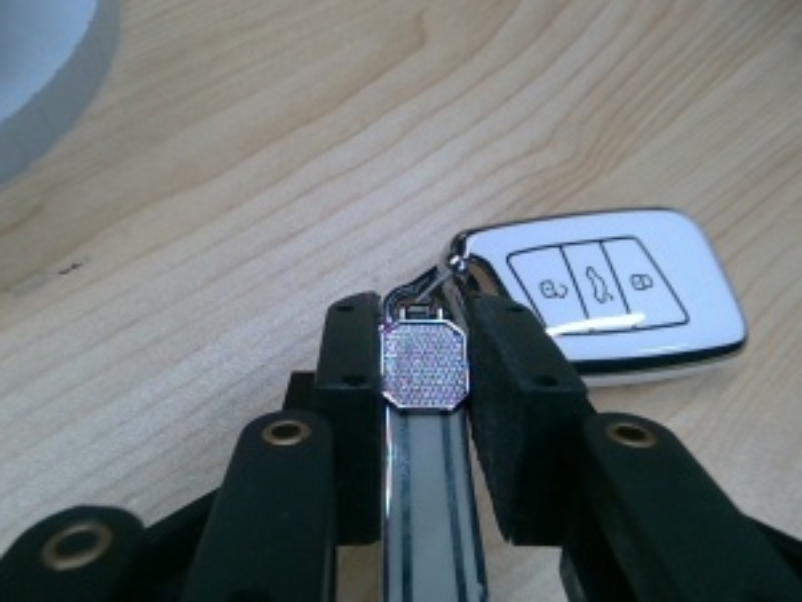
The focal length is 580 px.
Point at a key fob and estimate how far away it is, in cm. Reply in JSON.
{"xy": [616, 275], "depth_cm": 12.8}
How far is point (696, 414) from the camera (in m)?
0.134
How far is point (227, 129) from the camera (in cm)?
16.3
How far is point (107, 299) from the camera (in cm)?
13.5
